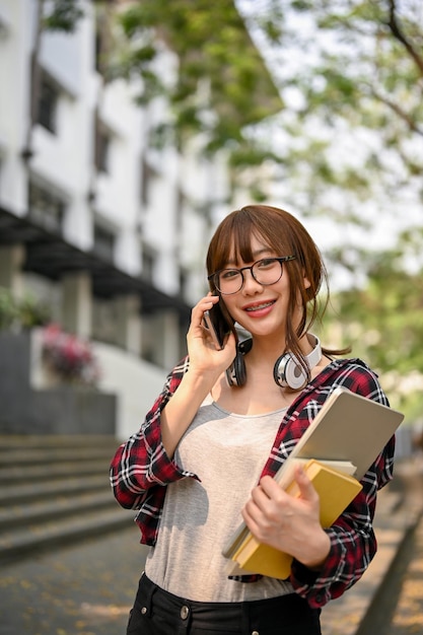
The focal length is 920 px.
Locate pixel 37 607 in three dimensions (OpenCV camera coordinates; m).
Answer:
(-1.27, 2.11, 6.70)

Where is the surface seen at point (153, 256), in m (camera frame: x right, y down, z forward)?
(-2.08, -2.21, 33.09)

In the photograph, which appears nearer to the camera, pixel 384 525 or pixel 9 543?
pixel 9 543

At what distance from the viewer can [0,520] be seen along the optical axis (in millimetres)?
9367

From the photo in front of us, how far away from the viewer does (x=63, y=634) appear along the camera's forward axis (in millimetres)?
5859

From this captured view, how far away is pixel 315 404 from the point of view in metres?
2.13

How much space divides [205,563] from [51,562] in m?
6.98

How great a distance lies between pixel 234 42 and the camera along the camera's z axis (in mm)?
13578

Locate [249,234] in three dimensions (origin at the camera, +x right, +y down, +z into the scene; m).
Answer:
(0.09, -0.20, 2.25)

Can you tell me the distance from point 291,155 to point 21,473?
10.0 meters

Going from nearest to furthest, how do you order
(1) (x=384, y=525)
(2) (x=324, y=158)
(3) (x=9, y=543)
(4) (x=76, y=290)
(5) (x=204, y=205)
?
(3) (x=9, y=543) < (1) (x=384, y=525) < (2) (x=324, y=158) < (4) (x=76, y=290) < (5) (x=204, y=205)

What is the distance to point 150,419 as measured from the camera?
228cm

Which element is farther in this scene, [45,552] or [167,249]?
[167,249]

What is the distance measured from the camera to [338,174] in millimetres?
20281

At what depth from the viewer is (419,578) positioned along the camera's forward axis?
929 centimetres

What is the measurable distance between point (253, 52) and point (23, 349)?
6516mm

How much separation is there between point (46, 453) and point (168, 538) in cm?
1196

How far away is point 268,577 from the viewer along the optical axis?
83.8 inches

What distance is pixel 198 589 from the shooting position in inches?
85.3

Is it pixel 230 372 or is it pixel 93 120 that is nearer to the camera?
pixel 230 372

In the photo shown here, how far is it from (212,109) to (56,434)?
6.59 meters

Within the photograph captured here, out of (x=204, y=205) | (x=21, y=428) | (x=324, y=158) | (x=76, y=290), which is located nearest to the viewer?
(x=21, y=428)

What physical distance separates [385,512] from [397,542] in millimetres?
3580
